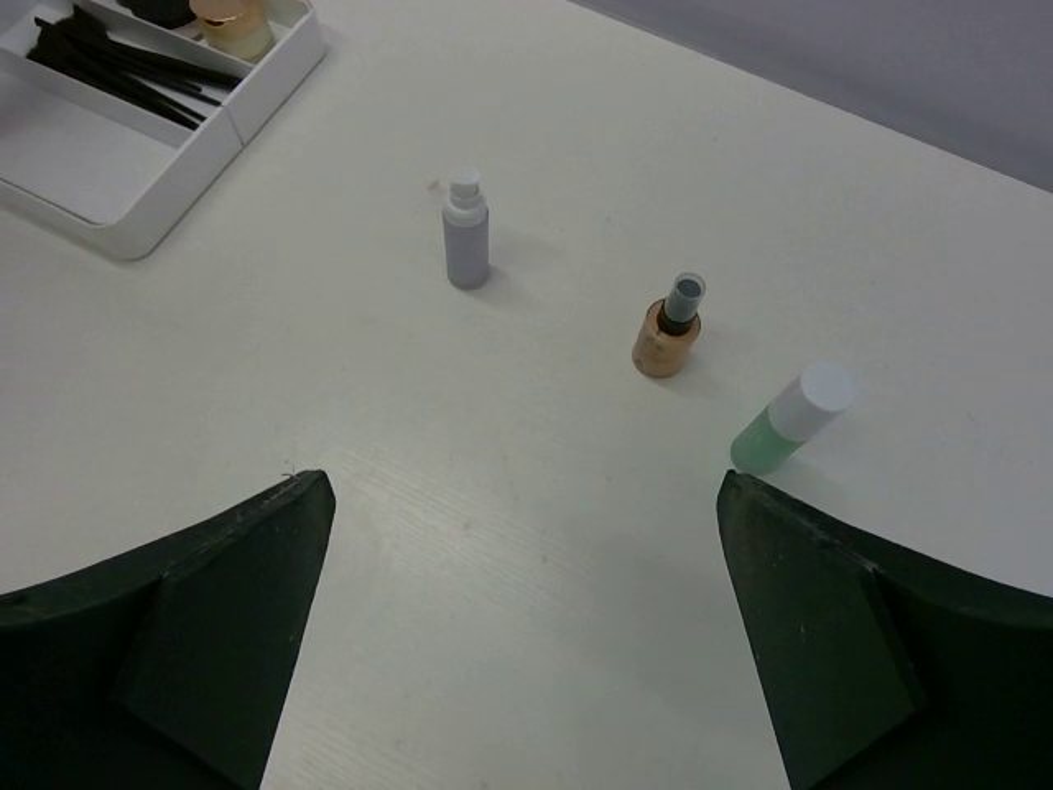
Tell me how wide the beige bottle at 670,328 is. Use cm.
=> 3.3
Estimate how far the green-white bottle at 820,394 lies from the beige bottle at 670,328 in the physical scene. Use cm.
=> 10.6
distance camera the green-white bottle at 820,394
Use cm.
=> 33.3
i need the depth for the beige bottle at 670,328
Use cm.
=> 40.9
